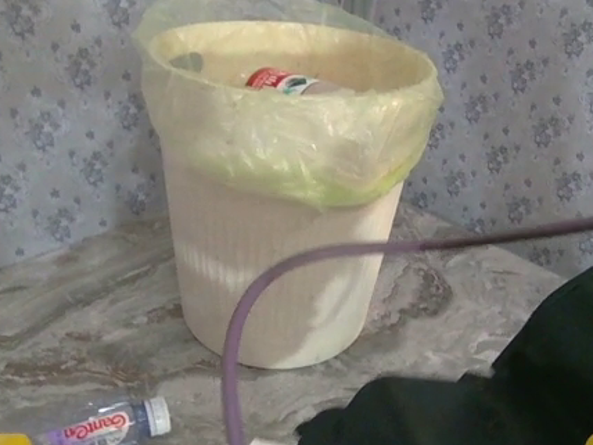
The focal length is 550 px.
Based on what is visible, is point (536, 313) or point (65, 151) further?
point (65, 151)

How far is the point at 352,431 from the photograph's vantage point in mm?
183

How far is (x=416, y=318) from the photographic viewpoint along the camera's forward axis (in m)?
0.660

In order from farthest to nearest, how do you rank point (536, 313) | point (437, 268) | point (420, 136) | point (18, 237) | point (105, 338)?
point (437, 268) → point (18, 237) → point (105, 338) → point (420, 136) → point (536, 313)

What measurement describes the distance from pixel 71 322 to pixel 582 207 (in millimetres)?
711

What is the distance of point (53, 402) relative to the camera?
1.663 ft

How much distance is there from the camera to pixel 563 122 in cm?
77.9

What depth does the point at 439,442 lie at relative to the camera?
165mm

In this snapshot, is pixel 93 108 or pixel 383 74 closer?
pixel 383 74

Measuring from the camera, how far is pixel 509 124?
0.836m

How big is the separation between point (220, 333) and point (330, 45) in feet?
1.107

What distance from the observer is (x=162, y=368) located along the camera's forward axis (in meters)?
0.557

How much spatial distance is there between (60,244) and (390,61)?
48.1 cm

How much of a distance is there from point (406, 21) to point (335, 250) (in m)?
0.567

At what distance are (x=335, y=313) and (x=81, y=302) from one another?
1.009 feet

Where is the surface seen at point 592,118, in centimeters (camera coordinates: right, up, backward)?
(40.5, 14.2, -74.9)

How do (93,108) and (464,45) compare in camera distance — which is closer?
(93,108)

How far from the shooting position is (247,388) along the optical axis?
0.541m

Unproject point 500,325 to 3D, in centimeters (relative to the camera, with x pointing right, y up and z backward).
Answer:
(25.1, -12.6, -65.9)

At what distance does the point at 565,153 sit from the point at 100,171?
65.3 centimetres

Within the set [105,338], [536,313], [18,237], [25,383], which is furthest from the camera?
[18,237]

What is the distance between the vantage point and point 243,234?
18.42 inches

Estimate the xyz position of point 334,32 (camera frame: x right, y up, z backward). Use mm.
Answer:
(42, 208, -613)
